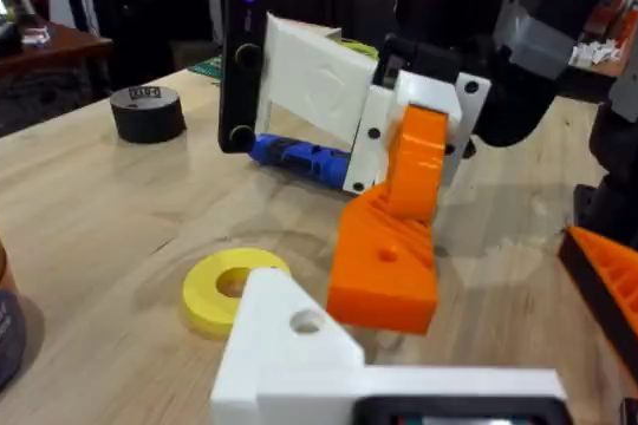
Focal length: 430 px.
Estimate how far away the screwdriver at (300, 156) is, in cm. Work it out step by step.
Actual span ≈ 3.9 cm
Edge pixels: (295, 172), (305, 142)
Apparent span = √((305 − 295)² + (172 − 142)²) = 32 px
Depth = focal length × actual span ÷ apparent span = 430 × 3.9 ÷ 32 = 52.4 cm
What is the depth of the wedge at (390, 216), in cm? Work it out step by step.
Actual span ≈ 3.8 cm
Edge pixels: (343, 209), (430, 222)
Apparent span = √((430 − 343)² + (222 − 209)²) = 88 px
Depth = focal length × actual span ÷ apparent span = 430 × 3.8 ÷ 88 = 18.6 cm
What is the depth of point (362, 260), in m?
0.161
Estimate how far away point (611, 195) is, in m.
0.421
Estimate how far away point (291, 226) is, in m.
0.454
